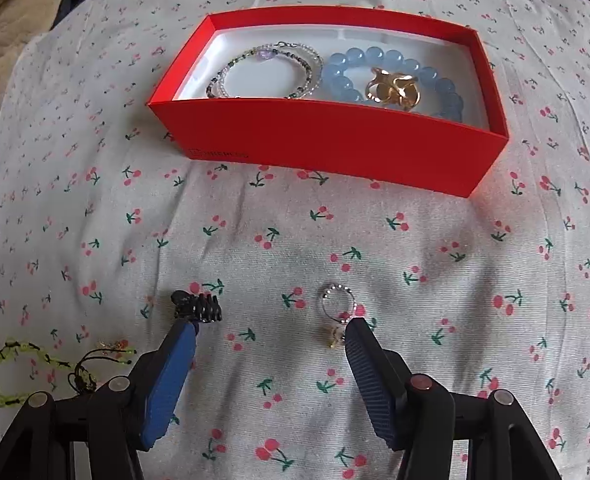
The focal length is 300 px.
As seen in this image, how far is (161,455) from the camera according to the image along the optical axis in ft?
0.374

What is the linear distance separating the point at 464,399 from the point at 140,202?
197 millimetres

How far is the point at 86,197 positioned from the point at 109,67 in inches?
7.39

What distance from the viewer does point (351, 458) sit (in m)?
0.108

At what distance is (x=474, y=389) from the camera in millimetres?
110

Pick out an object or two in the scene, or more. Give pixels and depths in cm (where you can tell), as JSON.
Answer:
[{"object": "silver ring", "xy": [337, 303]}, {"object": "blue bead bracelet", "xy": [354, 65]}, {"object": "thin beaded bracelet", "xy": [267, 69]}, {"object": "red box", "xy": [330, 147], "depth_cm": 14.5}, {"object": "yellow-green beaded bracelet", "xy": [11, 352]}, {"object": "cherry-print bedspread", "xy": [378, 250], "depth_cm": 14.4}]

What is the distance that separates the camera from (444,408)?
6.3 cm

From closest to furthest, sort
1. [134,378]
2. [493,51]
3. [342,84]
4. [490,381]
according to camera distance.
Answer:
[134,378] → [490,381] → [342,84] → [493,51]

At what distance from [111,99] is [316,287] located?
10.12 inches

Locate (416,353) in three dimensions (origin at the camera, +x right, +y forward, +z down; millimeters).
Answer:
(58, 124, 52)

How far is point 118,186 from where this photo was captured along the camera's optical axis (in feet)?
0.583

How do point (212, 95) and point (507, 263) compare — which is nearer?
point (507, 263)

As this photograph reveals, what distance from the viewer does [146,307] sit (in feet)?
0.487

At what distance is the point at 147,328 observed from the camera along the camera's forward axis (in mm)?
145

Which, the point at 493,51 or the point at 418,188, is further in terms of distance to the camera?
the point at 493,51

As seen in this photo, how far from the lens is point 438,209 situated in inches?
5.87

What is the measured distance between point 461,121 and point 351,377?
0.444 feet

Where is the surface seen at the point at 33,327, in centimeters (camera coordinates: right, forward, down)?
(-19.6, 15.4, 6.5)
